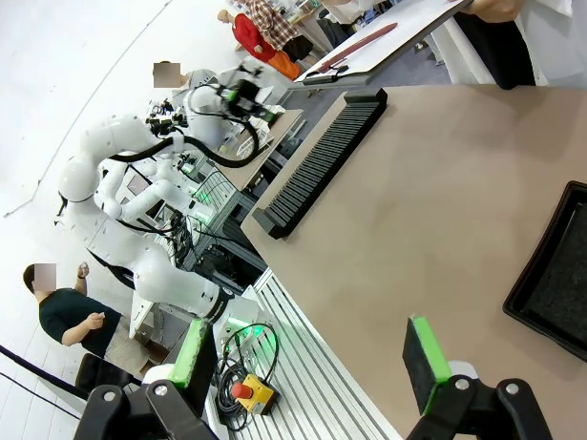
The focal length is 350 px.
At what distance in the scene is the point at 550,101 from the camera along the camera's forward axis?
436mm

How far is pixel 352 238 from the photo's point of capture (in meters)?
0.66

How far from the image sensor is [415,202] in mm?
579

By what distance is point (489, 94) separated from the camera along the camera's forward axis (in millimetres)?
568

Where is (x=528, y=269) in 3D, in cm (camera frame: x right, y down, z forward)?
(26.8, 5.6, 32.5)

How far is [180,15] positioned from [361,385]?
5273 millimetres

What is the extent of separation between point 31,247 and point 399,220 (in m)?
4.49

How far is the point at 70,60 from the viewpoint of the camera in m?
3.80

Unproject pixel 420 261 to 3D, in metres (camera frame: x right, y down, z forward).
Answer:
(0.194, 0.062, 0.499)

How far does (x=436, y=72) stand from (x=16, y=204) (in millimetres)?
5380

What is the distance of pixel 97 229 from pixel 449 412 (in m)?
0.89

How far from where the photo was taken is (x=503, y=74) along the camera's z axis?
0.52 m

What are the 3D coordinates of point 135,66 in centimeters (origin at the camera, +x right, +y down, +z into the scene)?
(-227.0, -220.3, 422.4)

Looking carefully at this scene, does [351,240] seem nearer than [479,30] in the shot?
No

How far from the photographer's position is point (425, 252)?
50.0cm

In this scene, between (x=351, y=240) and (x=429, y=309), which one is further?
(x=351, y=240)

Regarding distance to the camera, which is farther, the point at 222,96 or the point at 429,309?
the point at 222,96

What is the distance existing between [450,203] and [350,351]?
0.926ft

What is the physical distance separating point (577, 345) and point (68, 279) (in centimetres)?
451.0

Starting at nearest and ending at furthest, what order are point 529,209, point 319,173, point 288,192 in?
1. point 529,209
2. point 319,173
3. point 288,192

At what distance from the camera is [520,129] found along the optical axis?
46.6 cm

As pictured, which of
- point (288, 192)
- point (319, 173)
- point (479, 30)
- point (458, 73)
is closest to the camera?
point (479, 30)

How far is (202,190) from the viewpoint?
2631 millimetres
